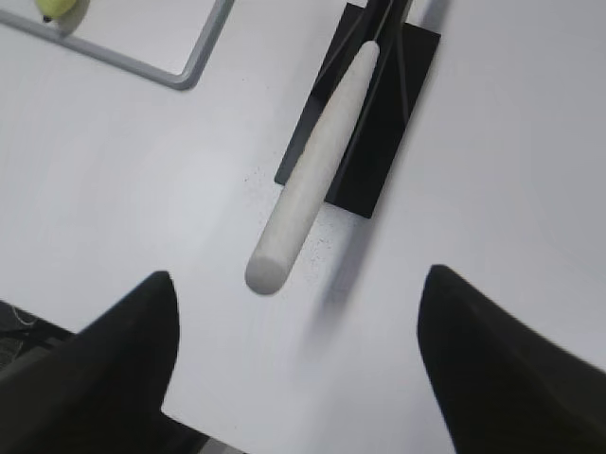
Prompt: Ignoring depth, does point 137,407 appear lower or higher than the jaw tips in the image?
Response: lower

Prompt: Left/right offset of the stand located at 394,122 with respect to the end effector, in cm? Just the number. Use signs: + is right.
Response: 7.5

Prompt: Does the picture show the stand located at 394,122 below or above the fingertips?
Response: above

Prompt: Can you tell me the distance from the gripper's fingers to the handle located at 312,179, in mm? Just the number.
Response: 91

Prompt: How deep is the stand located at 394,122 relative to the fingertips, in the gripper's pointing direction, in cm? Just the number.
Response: 24.3

